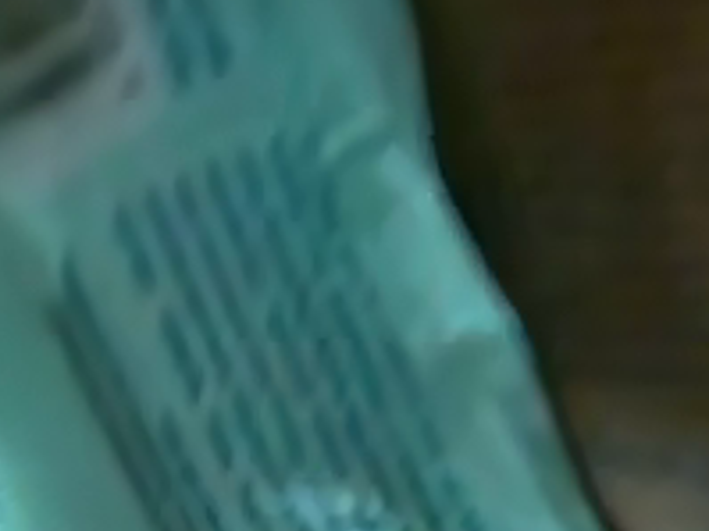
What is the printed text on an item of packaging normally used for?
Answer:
Giving information about the product.
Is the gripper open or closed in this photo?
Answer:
It cannot be determined; no gripper is clearly visible.
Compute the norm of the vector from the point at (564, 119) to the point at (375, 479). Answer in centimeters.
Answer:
3.0 centimeters.
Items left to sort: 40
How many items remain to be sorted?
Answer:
40 items.
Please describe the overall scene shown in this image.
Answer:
The image is a blurry close-up of a teal, crinkled packet with rows of darker, illegible printed text. A dark brown surface is visible on the right-hand side.
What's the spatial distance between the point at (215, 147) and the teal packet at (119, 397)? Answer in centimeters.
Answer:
1.8 centimeters.
